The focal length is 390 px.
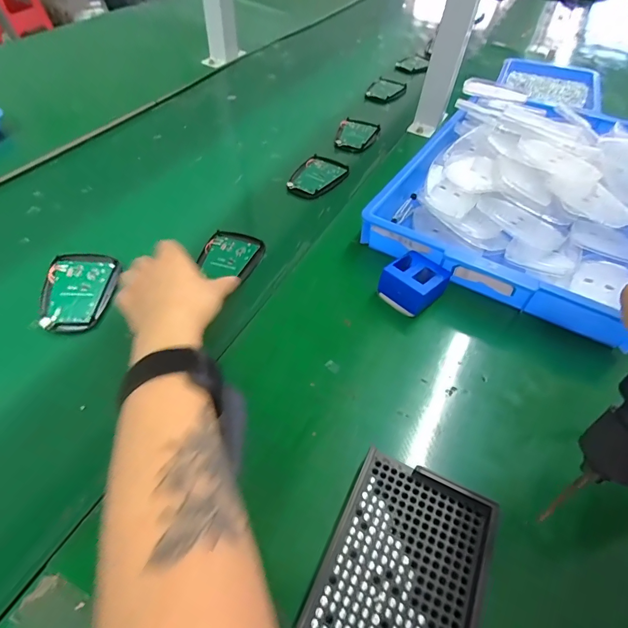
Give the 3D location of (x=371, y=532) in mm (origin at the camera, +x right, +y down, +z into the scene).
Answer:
(38, 142, 252)

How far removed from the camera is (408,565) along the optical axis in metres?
0.241

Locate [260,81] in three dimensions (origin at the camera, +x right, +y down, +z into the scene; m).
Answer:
(-0.104, -0.451, 0.752)

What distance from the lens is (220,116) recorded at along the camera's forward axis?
2.157ft

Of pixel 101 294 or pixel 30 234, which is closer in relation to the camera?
pixel 101 294

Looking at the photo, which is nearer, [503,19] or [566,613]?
[566,613]

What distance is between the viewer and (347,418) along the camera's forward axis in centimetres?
32.0

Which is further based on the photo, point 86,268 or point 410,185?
point 410,185

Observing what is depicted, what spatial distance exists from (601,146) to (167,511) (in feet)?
2.003

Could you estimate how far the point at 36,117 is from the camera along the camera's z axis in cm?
62.3

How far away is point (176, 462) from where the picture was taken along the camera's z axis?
164 millimetres

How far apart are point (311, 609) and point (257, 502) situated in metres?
0.073

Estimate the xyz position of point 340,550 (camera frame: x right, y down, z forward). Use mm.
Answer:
(17, 150, 246)

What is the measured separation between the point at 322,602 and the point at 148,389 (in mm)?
162

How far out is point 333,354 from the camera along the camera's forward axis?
35.6 cm

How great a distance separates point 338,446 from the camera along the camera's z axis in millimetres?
309

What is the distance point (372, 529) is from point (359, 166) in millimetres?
489

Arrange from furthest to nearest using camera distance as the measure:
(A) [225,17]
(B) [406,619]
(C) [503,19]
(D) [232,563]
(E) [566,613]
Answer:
(C) [503,19] → (A) [225,17] → (E) [566,613] → (B) [406,619] → (D) [232,563]

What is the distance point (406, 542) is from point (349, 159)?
51.6 cm

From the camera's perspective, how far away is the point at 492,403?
12.90 inches

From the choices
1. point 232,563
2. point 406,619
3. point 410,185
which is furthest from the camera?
point 410,185

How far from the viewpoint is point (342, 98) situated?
0.693 metres

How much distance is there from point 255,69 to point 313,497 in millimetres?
809
